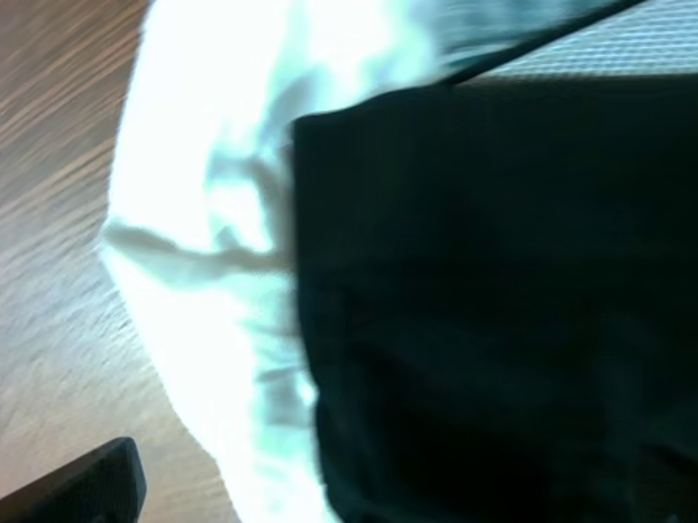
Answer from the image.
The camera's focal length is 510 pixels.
1. By how much should the gripper move forward to bring its tips level with the white shirt @ (x=214, y=203)?
2.3 inches
2. Tell me the sideways offset of the shorts @ (x=573, y=313) relative to the end effector.
right by 1.6 inches
3. How much should the hand move in the plane at right angles to the fingers to point right at the white shirt @ (x=214, y=203)?
left by 1.9 inches / up by 1.3 inches
4. In the end effector frame, what up/down move lines me up with the shorts @ (x=573, y=313)?
up by 0.7 inches
5. How far does the TCP still need to travel forward to reach the level of the shorts @ (x=573, y=313)?
1.1 inches
